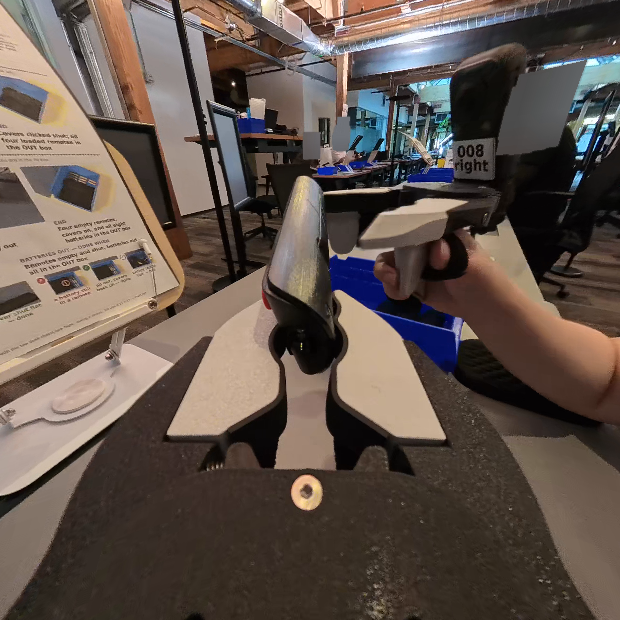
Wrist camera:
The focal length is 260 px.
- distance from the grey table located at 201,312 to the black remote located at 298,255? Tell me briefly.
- About 22.4 inches apart.
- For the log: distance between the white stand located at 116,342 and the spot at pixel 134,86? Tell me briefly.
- Approximately 114.6 inches.
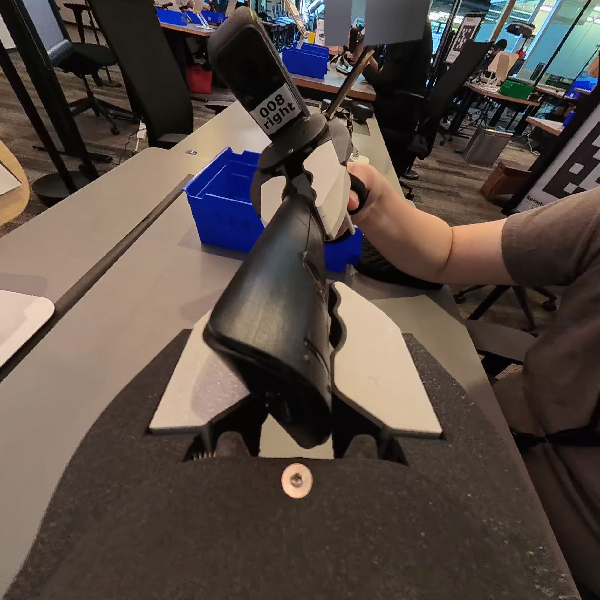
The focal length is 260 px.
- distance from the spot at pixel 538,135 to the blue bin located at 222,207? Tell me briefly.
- About 195.4 inches apart.
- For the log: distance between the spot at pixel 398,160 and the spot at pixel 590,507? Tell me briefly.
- Approximately 80.9 inches.
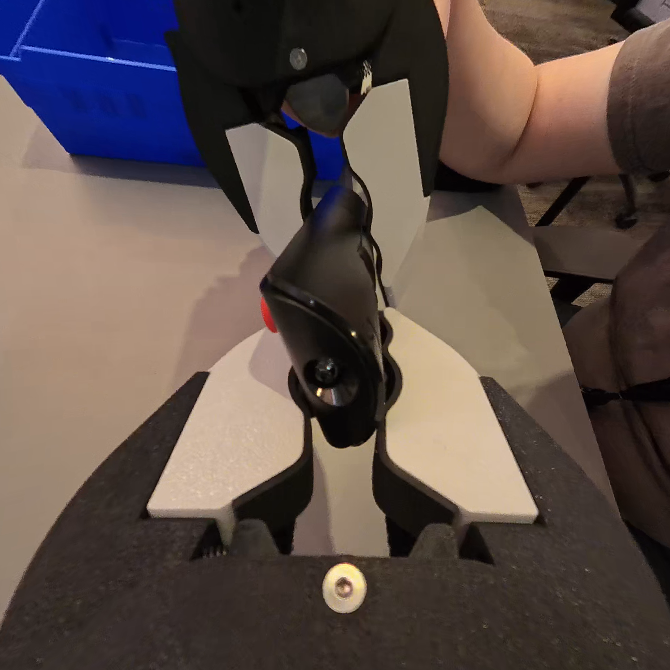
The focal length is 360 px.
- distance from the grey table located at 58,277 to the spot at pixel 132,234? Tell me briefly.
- About 2.7 inches apart.
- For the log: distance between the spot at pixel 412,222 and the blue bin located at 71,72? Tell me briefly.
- Approximately 12.1 inches.
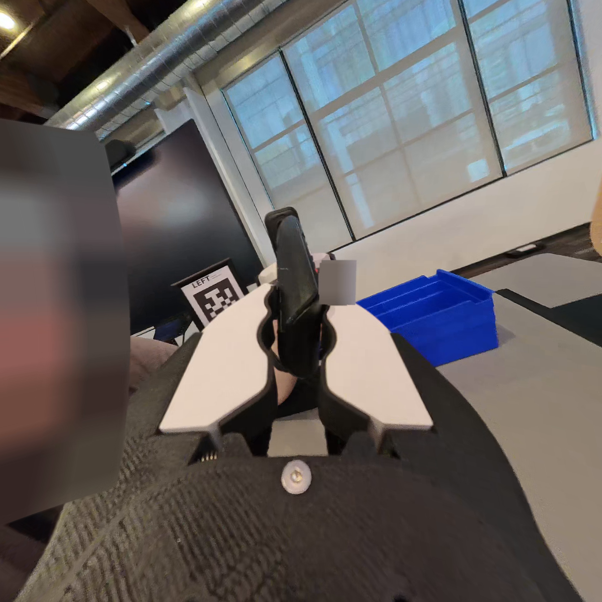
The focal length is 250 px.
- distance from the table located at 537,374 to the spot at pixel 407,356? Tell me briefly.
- About 15.5 inches apart.
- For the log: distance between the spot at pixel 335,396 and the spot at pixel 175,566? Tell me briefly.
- Approximately 1.8 inches.
